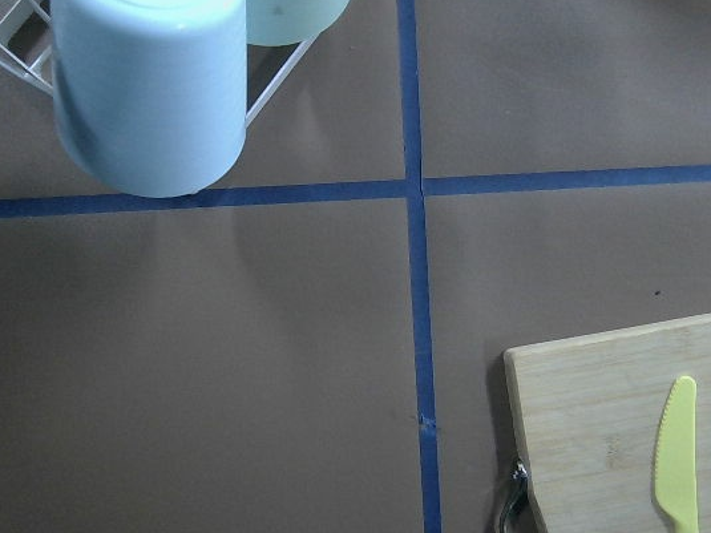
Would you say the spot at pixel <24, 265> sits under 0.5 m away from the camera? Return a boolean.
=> true
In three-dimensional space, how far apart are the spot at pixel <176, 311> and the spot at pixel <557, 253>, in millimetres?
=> 216
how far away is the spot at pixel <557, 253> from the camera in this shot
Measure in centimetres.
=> 35.1
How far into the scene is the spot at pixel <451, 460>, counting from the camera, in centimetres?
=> 34.7
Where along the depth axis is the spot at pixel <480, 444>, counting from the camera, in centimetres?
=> 34.8
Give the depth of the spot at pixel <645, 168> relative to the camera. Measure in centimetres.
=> 35.4
